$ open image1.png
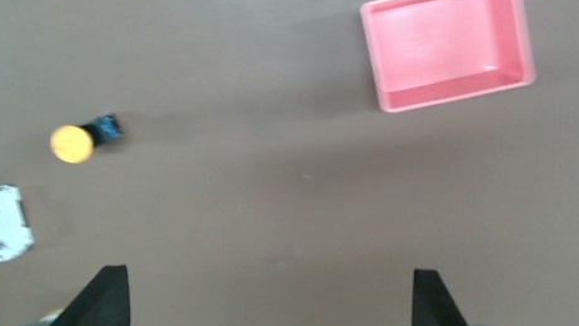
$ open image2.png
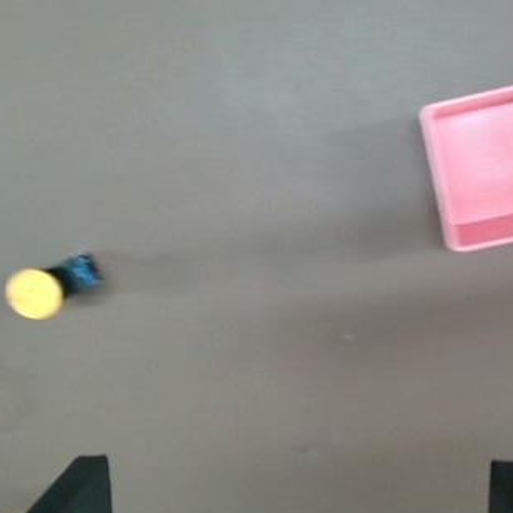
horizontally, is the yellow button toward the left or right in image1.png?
Left

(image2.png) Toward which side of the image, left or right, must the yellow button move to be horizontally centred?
Right

